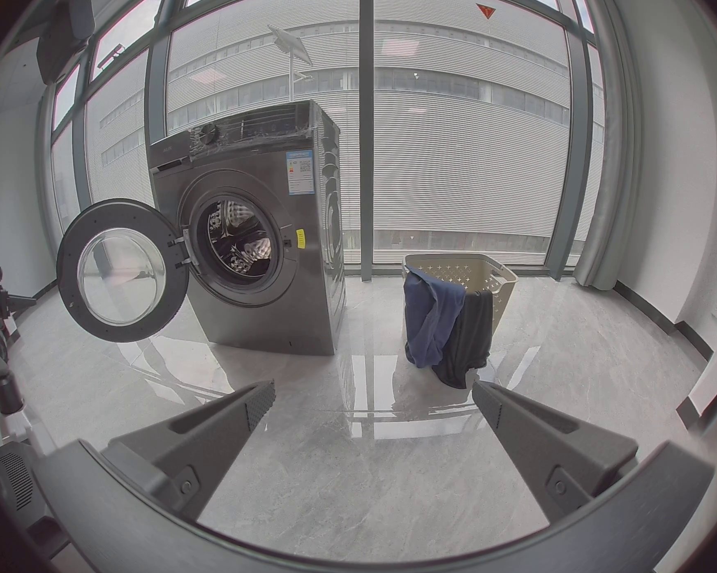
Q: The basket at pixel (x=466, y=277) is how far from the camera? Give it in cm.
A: It's roughly 84.4 cm from the lens.
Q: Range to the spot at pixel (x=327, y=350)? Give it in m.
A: Looks like 0.792 m.
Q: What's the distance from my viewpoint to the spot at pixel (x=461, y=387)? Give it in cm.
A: The camera is 65.6 cm from the spot at pixel (x=461, y=387).
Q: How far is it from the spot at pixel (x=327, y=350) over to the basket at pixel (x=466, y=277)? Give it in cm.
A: I get 63.8 cm.
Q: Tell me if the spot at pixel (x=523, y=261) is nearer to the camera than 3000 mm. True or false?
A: True
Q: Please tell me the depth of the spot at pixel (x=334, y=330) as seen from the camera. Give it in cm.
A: Estimated at 78.0 cm.
